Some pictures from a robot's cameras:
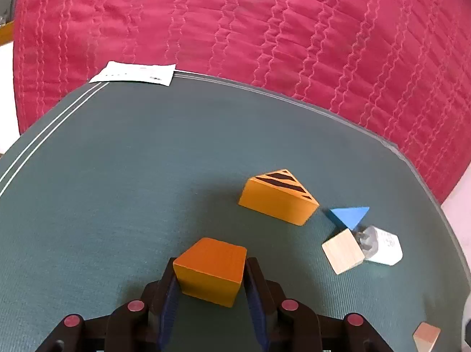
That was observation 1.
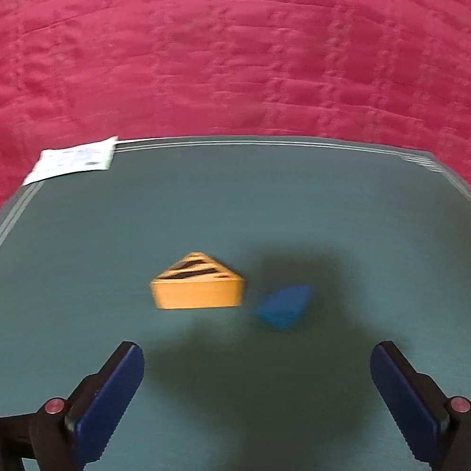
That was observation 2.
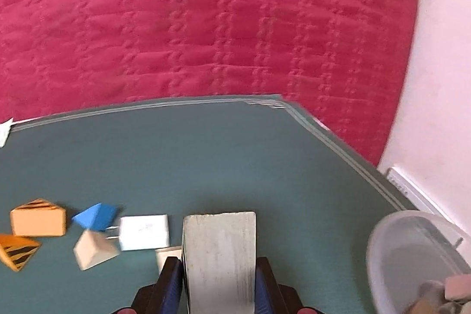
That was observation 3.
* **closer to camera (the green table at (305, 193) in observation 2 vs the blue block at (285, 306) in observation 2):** blue block
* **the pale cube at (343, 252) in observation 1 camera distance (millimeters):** 160
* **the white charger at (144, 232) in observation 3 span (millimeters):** 48
